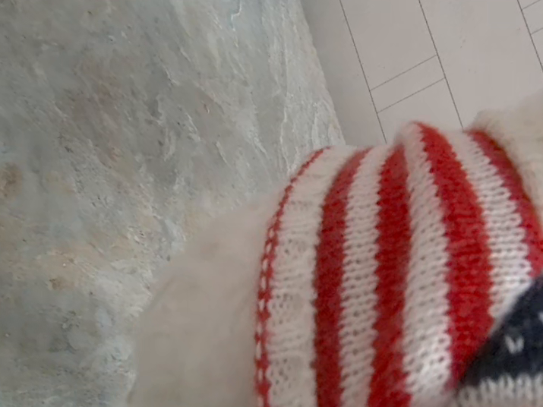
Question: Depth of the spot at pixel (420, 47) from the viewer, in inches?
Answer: ~31.8 inches

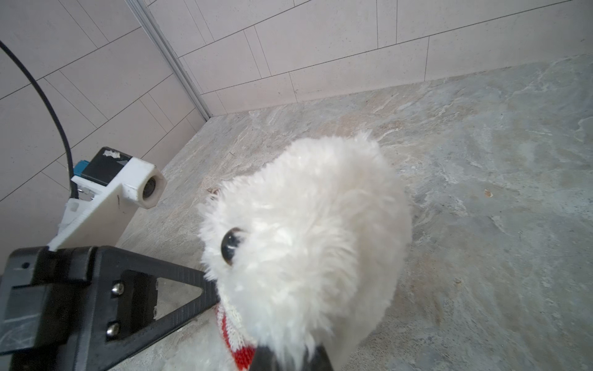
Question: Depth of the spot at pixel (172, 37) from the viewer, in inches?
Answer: ~26.3 inches

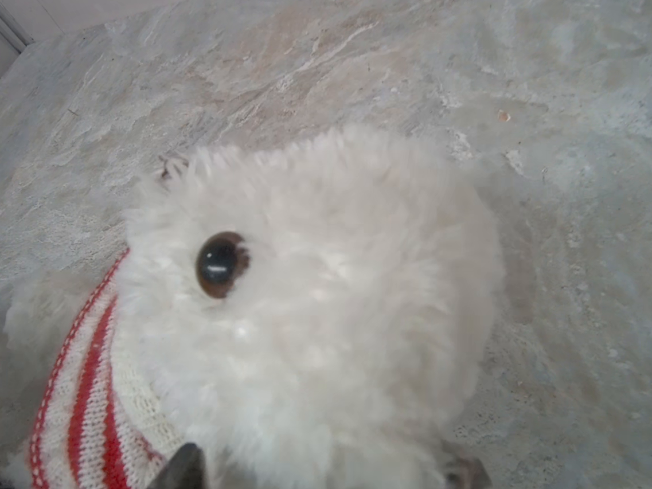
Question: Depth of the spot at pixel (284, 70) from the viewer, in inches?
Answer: ~15.8 inches

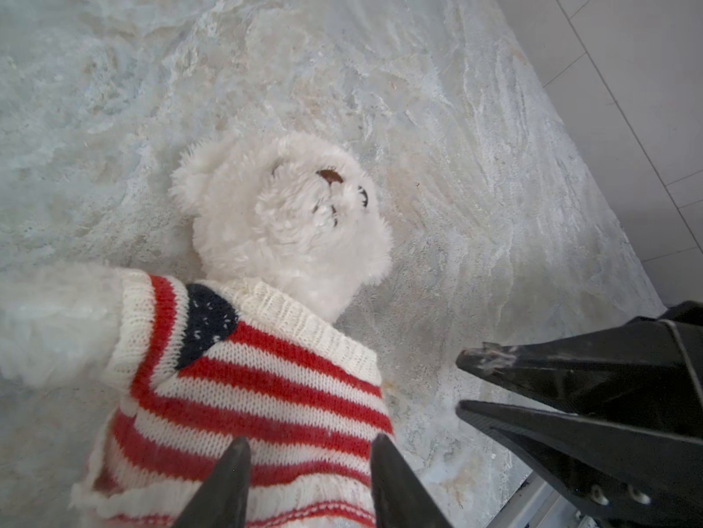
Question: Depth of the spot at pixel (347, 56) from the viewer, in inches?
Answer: ~13.9 inches

